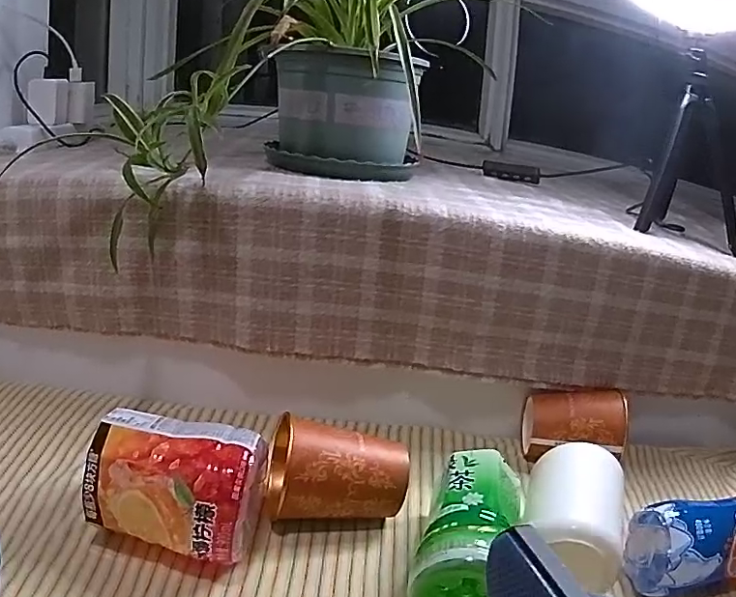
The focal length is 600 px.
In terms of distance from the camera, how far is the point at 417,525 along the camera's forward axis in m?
0.40

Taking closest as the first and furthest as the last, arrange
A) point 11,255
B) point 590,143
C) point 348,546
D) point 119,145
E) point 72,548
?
point 72,548
point 348,546
point 11,255
point 119,145
point 590,143

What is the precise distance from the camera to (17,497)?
13.37 inches

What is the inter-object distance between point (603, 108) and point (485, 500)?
110.6cm

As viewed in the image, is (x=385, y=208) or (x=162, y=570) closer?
(x=162, y=570)

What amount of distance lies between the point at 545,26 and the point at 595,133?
0.25m

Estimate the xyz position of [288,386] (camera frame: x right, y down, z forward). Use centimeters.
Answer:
(-6.7, 7.5, 49.8)

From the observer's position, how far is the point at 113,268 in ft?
1.46

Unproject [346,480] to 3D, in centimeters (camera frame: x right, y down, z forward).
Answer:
(-1.1, 11.4, 36.5)

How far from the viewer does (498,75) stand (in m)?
1.14

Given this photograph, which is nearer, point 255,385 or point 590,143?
point 255,385

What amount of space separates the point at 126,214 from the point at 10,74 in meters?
0.33

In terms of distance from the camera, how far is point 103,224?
1.421 ft

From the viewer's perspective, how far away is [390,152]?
55.1cm

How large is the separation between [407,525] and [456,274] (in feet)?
0.63

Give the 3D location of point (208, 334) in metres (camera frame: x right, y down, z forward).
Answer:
(-0.130, 0.029, 0.472)

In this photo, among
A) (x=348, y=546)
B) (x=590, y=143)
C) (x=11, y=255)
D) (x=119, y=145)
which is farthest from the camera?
(x=590, y=143)

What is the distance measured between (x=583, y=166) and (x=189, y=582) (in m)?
1.16

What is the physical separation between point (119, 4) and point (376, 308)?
906 mm

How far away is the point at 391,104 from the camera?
0.53 meters

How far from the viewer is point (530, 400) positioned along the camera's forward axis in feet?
1.63

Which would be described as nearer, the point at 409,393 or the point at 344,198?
the point at 344,198

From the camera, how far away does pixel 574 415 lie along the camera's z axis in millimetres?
473
